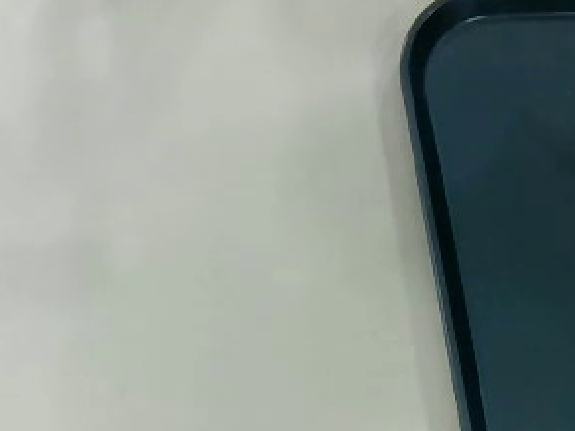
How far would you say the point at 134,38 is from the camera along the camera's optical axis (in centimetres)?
39.6

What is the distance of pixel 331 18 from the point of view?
0.391 m

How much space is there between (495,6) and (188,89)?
17.6 centimetres

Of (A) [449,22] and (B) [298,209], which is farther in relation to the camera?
(A) [449,22]

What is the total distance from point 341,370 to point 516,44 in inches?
8.03

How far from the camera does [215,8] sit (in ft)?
1.307

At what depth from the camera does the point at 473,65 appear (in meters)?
0.374

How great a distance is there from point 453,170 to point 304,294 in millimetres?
98

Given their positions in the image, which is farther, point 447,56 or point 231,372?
point 447,56

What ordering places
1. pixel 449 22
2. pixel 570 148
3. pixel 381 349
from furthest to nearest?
pixel 449 22 > pixel 570 148 > pixel 381 349

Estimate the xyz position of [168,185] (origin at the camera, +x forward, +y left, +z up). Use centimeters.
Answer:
(36.5, 6.2, 1.6)

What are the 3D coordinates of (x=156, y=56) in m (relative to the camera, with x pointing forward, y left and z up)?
(0.391, 0.075, 0.090)

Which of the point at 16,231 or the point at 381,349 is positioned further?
the point at 16,231

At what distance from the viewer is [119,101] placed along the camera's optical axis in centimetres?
38.4

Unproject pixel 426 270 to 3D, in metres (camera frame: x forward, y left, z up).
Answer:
(0.342, -0.067, -0.027)

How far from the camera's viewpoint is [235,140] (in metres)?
0.370

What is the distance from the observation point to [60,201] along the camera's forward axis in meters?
0.367

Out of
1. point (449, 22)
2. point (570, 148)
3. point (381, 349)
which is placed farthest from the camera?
point (449, 22)

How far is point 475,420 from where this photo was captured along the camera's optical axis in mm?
309

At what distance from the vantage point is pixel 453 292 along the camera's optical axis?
0.328 meters

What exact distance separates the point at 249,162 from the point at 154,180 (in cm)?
5.0

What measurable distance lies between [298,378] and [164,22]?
0.214 metres

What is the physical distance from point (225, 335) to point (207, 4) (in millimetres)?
190
